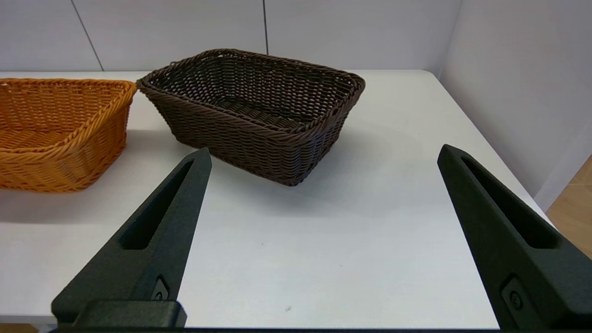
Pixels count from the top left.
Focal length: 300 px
[request] Which is at less depth: the dark basket at [259, 111] or the spot at [348, 286]?
[reply] the spot at [348, 286]
[request] Tell me the distance from the camera to the spot at [155, 180].
[reply] approx. 0.416 metres
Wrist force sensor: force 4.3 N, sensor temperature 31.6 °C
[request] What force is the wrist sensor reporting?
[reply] The wrist sensor is reporting a force of 4.3 N.
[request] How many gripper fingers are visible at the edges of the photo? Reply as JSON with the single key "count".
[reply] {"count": 2}
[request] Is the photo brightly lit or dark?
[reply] The photo is brightly lit.
[request] What's the distance from my viewpoint to the orange-tan basket at [55, 130]?
[reply] approx. 0.507 metres
[request] Which is the closer of the two, the spot at [308, 165] or the spot at [292, 75]?
[reply] the spot at [308, 165]
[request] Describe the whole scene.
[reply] Two woven baskets, one dark brown and one orange-tan, sit on a white tabletop with pale walls or panels behind it. The orange-tan one is cut off by the left edge of the photo. Dark gripper fingers reach in from the lower left and right.
